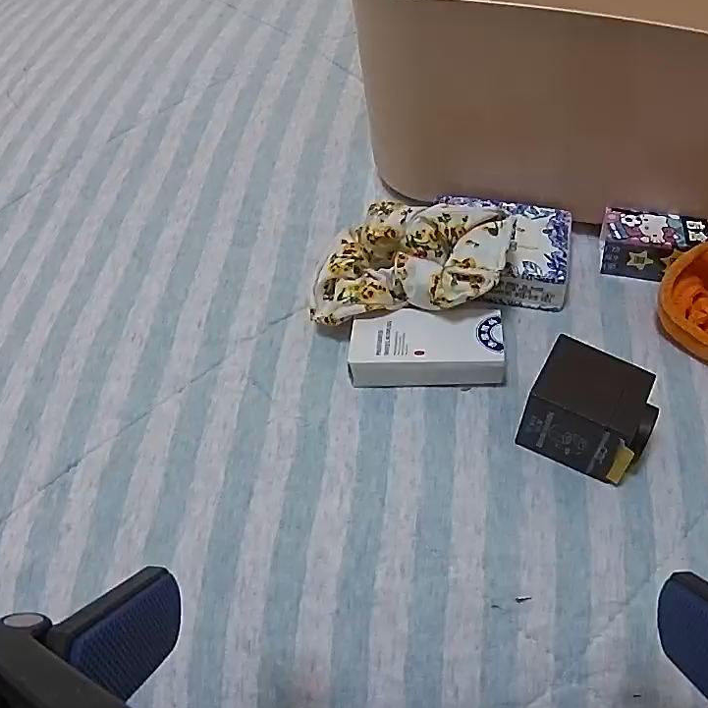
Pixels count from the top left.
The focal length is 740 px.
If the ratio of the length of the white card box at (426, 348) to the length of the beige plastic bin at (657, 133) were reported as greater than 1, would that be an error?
yes
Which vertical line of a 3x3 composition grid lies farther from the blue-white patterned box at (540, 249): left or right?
left
